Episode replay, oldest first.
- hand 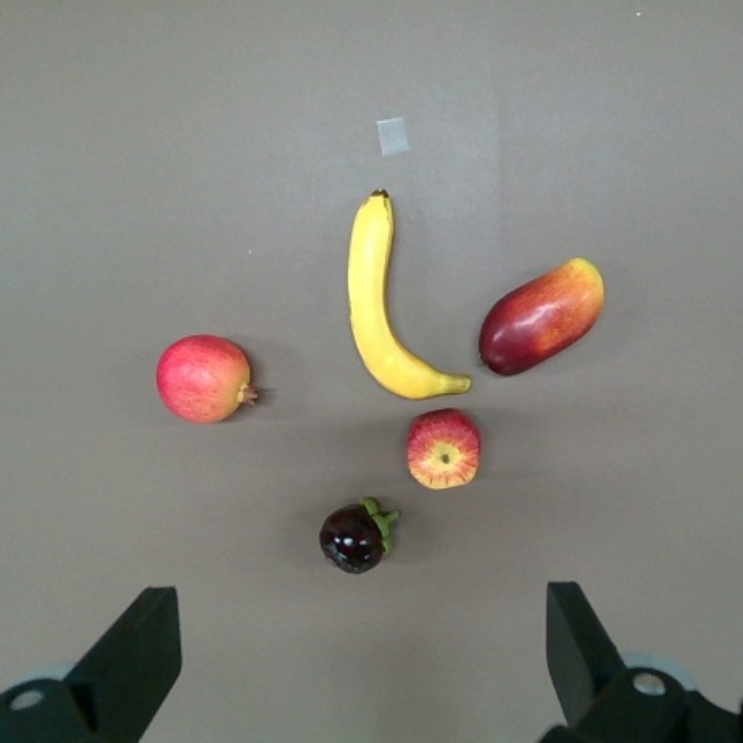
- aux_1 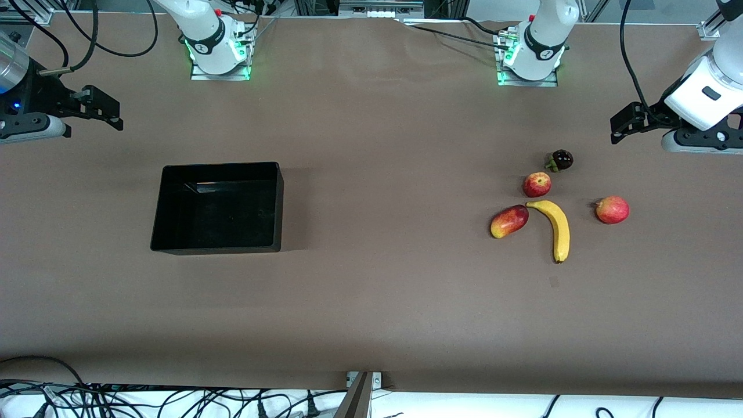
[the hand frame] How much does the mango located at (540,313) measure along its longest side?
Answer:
0.115 m
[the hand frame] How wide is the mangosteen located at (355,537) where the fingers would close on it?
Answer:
0.062 m
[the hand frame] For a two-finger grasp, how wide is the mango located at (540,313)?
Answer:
0.063 m
